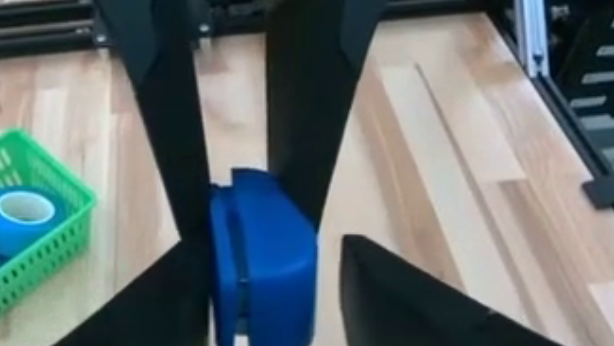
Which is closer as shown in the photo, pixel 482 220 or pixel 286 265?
pixel 286 265

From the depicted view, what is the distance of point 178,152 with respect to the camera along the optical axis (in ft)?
0.346

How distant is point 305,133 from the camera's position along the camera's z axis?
111mm

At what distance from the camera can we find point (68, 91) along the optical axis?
1.902ft

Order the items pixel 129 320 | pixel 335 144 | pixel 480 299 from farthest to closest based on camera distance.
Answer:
pixel 480 299
pixel 335 144
pixel 129 320

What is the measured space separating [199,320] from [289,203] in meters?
0.031

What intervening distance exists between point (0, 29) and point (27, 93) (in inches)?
4.22

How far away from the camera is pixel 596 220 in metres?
0.517

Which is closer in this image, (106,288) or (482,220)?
(106,288)

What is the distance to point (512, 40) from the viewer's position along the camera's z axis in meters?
0.662

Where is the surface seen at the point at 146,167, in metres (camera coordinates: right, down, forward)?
(-0.141, -0.005, 0.522)

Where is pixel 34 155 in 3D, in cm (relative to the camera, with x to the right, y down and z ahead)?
(-21.5, -1.3, 45.9)

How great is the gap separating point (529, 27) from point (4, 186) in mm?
513

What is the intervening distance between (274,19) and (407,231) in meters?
0.387

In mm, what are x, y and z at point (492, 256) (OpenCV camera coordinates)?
(138, 63, 489)

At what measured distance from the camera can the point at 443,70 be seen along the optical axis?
0.626 m

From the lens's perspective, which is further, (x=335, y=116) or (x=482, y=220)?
(x=482, y=220)

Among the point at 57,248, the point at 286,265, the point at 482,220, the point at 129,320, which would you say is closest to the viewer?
the point at 129,320

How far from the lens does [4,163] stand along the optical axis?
1.538ft

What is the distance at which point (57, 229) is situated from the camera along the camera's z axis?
0.412m

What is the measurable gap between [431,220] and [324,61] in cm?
41.3

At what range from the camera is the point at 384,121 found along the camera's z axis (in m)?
0.575

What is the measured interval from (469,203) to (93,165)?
31.9cm
